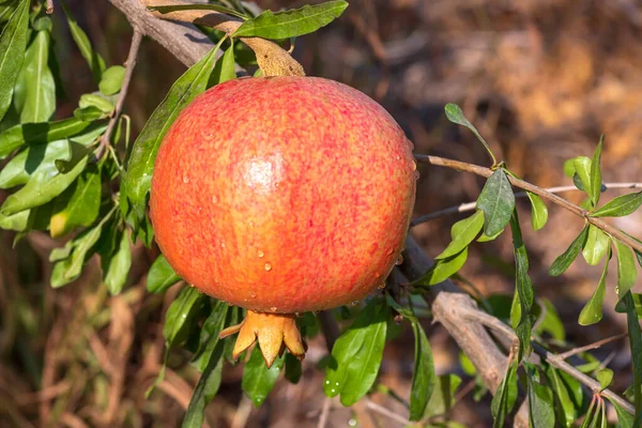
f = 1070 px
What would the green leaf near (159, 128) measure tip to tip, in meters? About 0.064m, I think.
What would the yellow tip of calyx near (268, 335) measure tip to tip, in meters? About 0.029m, I think.
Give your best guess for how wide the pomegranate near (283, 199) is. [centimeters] I'd estimate 8.4cm.
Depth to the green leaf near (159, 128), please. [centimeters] I'd say 37.8cm.
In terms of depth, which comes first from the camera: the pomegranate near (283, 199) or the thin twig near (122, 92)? Should be the pomegranate.
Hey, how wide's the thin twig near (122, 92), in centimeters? Looks like 0.3cm.
